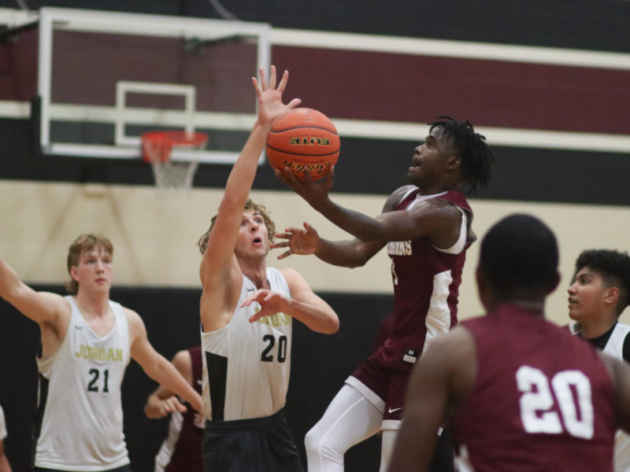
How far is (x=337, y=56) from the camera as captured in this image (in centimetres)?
1911

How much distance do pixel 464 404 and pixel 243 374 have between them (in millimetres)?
4303

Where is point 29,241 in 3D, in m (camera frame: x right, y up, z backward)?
(-2.75, -0.05, -16.94)

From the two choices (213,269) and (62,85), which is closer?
(213,269)

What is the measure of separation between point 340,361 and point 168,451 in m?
3.91

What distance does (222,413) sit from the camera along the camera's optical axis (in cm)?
907

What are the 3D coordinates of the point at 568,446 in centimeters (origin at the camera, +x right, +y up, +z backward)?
(69, -58, -480)

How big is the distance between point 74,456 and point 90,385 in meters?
0.55

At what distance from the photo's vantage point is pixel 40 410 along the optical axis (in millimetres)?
11537

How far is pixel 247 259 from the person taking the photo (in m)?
9.71

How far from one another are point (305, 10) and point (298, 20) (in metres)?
0.15

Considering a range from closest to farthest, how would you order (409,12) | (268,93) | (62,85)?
(268,93) → (62,85) → (409,12)

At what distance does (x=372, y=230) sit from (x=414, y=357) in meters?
0.83

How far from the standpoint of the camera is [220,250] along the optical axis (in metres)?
8.65

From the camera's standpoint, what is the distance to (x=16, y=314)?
16.5 metres

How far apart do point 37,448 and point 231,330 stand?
9.01 feet

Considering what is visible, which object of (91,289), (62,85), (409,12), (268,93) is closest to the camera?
(268,93)

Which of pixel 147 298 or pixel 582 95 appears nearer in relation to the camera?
pixel 147 298

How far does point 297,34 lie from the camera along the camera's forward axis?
18.8 metres

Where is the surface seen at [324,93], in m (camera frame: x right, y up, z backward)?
(0.11, 1.54, -18.94)

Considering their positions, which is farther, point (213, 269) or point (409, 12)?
point (409, 12)

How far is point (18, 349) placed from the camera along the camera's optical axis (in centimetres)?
1652

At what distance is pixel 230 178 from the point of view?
8519 mm
